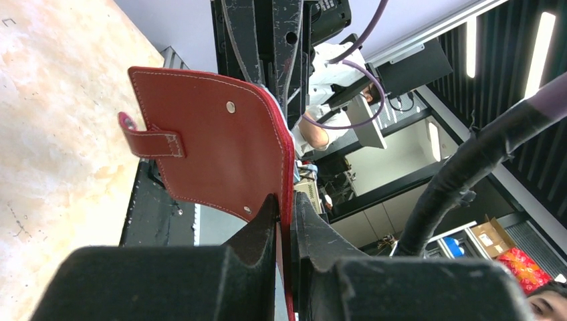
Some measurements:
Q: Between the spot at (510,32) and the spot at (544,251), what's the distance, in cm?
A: 227
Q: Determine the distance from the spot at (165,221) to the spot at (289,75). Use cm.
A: 31
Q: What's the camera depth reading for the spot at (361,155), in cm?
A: 558
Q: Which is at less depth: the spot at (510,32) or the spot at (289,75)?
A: spot at (289,75)
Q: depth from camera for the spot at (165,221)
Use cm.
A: 40
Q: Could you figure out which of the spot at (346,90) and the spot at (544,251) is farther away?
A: spot at (544,251)
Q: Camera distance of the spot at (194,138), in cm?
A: 18
